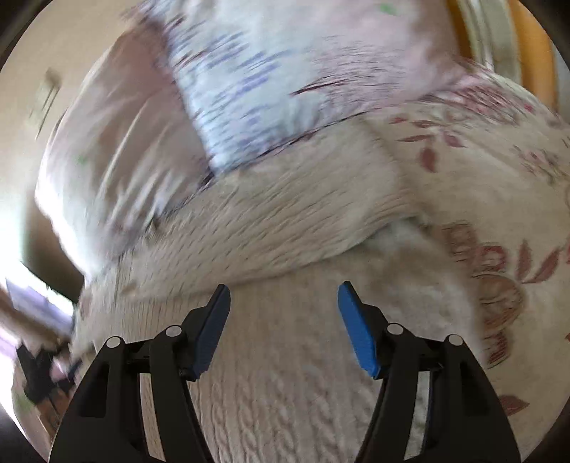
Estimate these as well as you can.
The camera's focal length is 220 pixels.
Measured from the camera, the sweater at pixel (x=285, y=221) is 20 cm away.
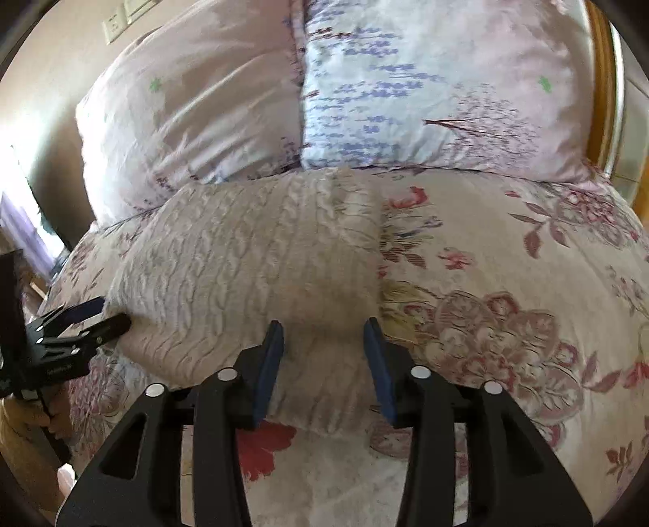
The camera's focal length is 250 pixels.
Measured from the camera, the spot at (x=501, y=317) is 14 cm away.
